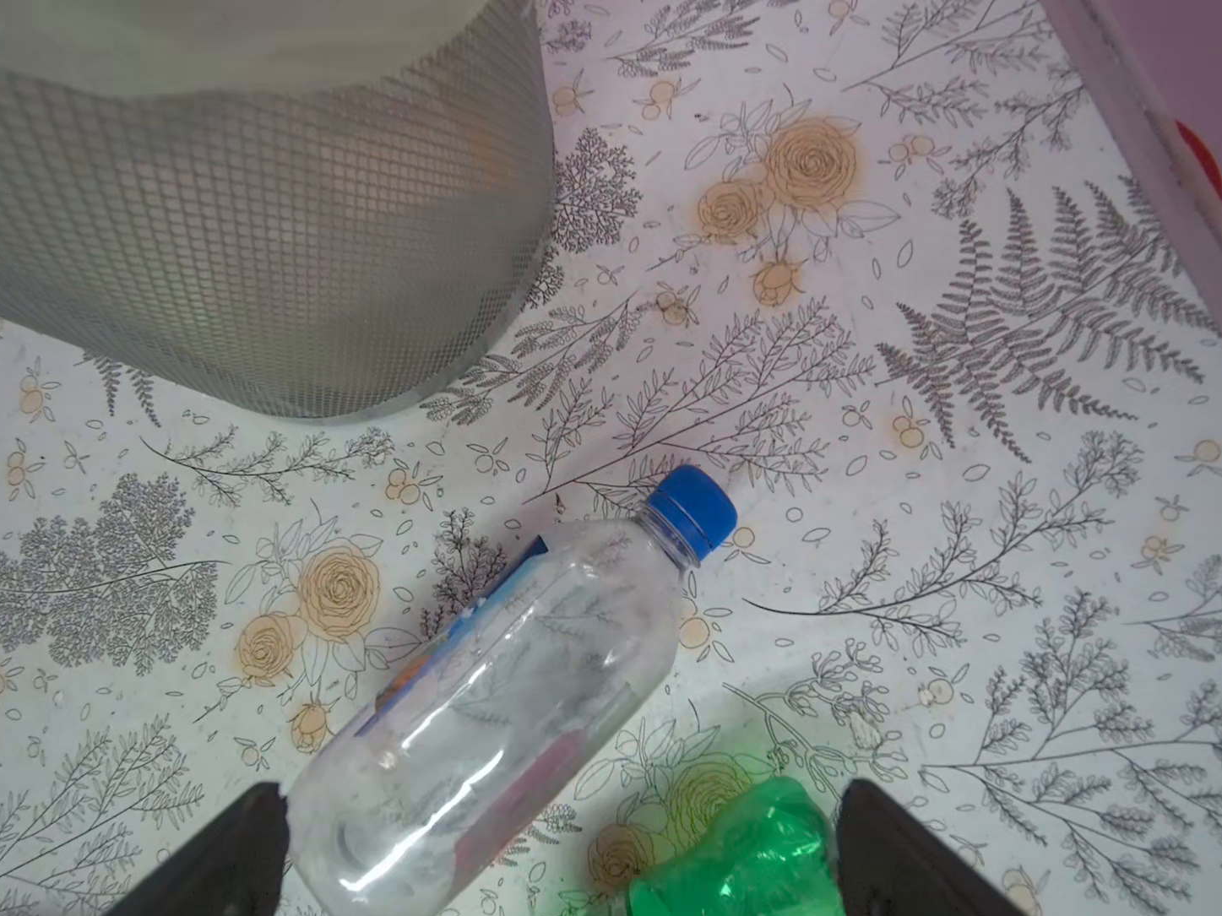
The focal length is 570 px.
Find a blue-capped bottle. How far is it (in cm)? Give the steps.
Position in the image: (400, 804)
Edge pixels: (447, 627), (585, 762)
Span in the image = sqrt((585 - 447)^2 + (762 - 627)^2) = 193 px
Physical span: about 6.3 cm
Depth = focal length * physical span / span in the image = 570 * 6.3 / 193 = 18.6 cm
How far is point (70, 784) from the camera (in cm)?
26.2
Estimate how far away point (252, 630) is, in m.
0.262
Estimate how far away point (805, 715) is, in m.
0.225
